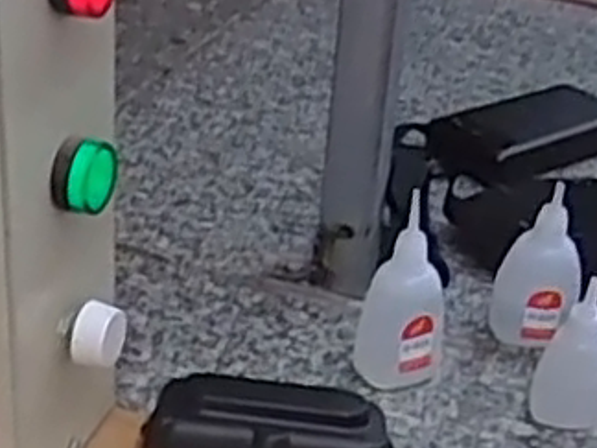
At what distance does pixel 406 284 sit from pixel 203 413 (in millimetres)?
120

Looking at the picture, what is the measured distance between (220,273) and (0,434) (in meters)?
0.246

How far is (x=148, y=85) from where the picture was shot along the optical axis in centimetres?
88.4

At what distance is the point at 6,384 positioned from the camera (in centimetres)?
43.9

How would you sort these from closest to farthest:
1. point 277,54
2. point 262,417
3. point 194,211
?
point 262,417 < point 194,211 < point 277,54

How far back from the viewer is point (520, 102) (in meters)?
0.862

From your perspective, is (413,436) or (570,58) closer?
(413,436)

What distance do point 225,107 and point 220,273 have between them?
0.221 m

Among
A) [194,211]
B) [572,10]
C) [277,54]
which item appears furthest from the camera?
[572,10]

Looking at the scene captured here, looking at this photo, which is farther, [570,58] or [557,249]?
[570,58]

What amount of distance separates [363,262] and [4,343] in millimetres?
265

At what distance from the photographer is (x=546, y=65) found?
0.984 metres

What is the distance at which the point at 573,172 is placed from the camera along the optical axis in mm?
817

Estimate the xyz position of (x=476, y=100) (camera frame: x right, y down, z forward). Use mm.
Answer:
(140, -97, 937)

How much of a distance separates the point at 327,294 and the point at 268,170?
15.0 centimetres

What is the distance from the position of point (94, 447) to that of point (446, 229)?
281 mm

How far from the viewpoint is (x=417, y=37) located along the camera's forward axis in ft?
3.354

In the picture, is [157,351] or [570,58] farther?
[570,58]

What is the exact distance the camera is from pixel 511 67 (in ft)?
3.215

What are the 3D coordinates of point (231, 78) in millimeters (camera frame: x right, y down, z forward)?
(-52, -111, 909)

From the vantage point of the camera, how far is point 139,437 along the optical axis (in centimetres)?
53.2

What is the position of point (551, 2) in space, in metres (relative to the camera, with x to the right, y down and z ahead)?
(0.234, -0.204, 1.097)

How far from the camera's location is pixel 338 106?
59.6 centimetres
